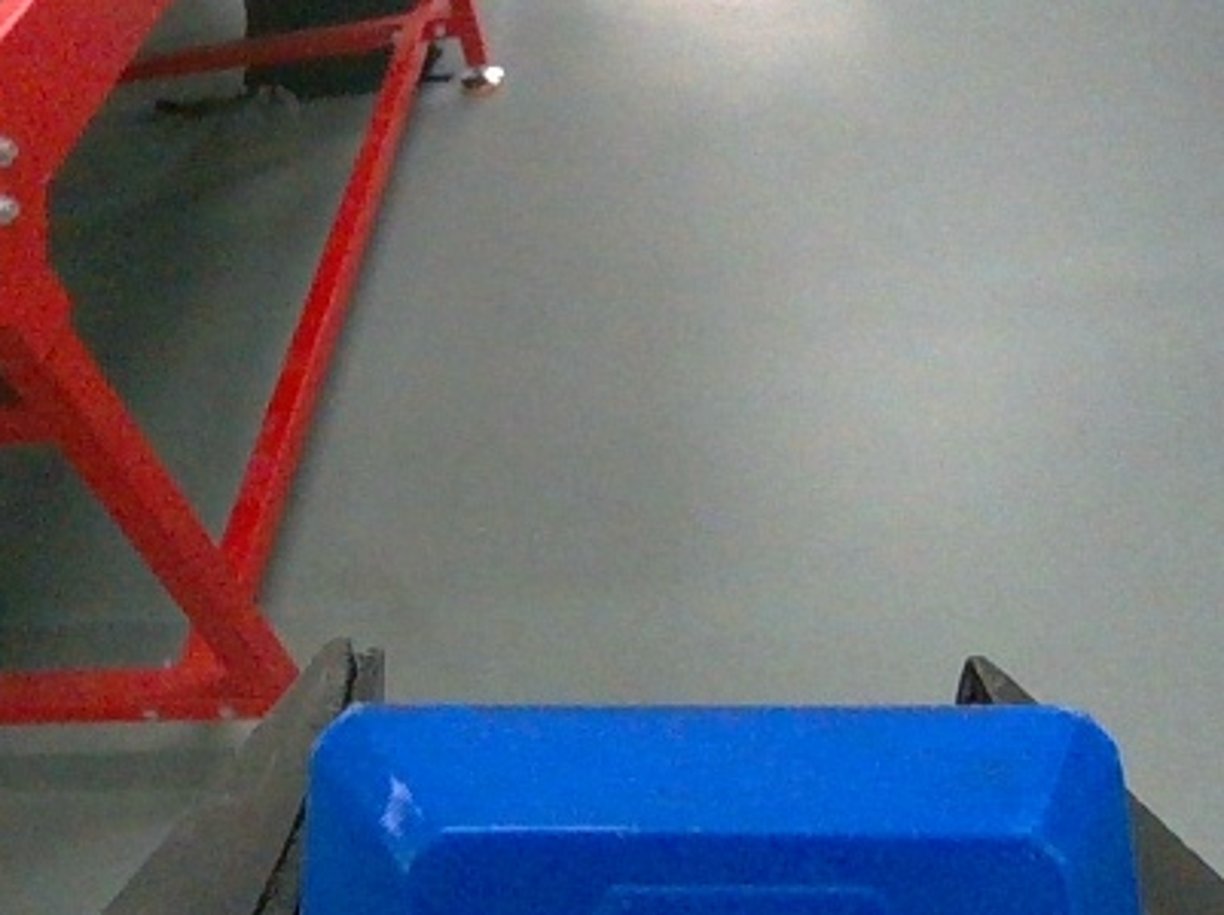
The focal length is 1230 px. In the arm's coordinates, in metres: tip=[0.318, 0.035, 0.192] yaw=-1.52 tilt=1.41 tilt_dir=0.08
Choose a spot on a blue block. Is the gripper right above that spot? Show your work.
Blue block: at (648, 892)
Spot straight below the gripper: below the image
Gap right in the image ≈ 0.000 m
Gap up in the image ≈ -0.032 m (measured in the arm's xy plane; from this camera angle, the point appears above the landing spot)
Image right, in the arm's axes = (cos(yaw), sin(yaw)) = (cos(-1.52), sin(-1.52)) = (0.051, -0.999)
Image up, in the arm's axes = (-sin(yaw), cos(yaw)) = (0.999, 0.051)
Move = gap right × image right + gap up × image up = 0.000 × (0.051, -0.999) + (-0.032) × (0.999, 0.051) = (-0.032, -0.002) m
New position = tip + move = (0.318, 0.035) + (-0.032, -0.002) = (0.286, 0.033) m
Distance to move = √((-0.032)² + (-0.002)²) = 0.032 m
Lined up (within 0.02 m)? 0.032 ≥ 0.02, so no
